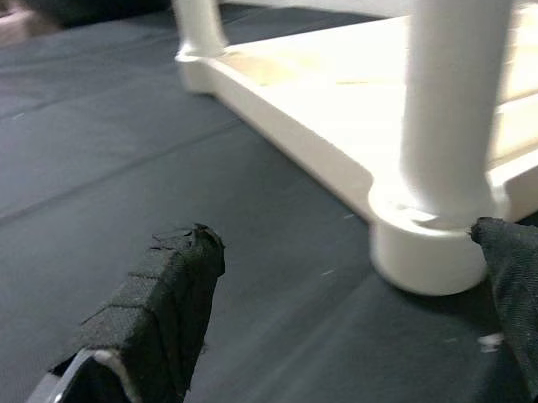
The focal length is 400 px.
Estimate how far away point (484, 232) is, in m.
0.100
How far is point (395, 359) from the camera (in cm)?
15.9
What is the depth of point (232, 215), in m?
0.244
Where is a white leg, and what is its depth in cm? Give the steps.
Position in the image: (203, 40)
Endpoints: (179, 27), (220, 23)
Size in the image = sqrt((220 - 179)^2 + (27 - 23)^2) = 41 px
Actual size ≈ 4.0 cm
Depth = focal length * actual size / size in the image = 400 * 4.0 / 41 = 39.0 cm
